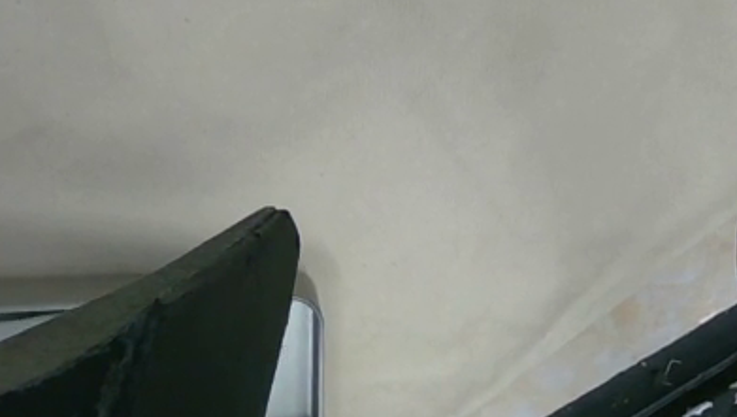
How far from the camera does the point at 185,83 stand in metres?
0.307

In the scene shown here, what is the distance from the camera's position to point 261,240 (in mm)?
138

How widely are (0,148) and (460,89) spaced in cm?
16.4

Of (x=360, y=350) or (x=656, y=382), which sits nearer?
(x=360, y=350)

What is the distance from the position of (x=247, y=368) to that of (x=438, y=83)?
20.7 cm

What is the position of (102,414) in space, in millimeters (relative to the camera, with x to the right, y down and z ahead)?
(-26, 20, 90)

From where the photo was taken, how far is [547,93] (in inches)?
12.95

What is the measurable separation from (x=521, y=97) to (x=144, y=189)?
148 mm

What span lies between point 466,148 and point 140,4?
0.434 ft

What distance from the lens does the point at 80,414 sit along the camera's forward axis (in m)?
0.086

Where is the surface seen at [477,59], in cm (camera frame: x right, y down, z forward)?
(4.4, -5.9, 32.0)

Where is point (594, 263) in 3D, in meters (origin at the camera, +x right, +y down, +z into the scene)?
(0.101, 0.025, 0.356)

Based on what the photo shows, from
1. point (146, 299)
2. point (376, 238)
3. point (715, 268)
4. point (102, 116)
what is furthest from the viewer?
point (715, 268)

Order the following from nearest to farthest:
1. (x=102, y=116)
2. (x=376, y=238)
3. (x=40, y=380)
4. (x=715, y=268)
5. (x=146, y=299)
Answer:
(x=40, y=380), (x=146, y=299), (x=102, y=116), (x=376, y=238), (x=715, y=268)

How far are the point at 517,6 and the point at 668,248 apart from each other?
0.134 m

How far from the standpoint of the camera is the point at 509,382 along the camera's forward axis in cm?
36.7

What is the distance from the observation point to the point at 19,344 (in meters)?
0.098

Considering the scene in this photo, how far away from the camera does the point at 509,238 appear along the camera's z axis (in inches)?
13.61

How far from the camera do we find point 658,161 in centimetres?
34.7

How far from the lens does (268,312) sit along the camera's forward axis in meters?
0.142

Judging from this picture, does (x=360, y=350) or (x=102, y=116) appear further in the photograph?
(x=360, y=350)

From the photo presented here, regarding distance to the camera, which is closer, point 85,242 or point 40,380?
point 40,380
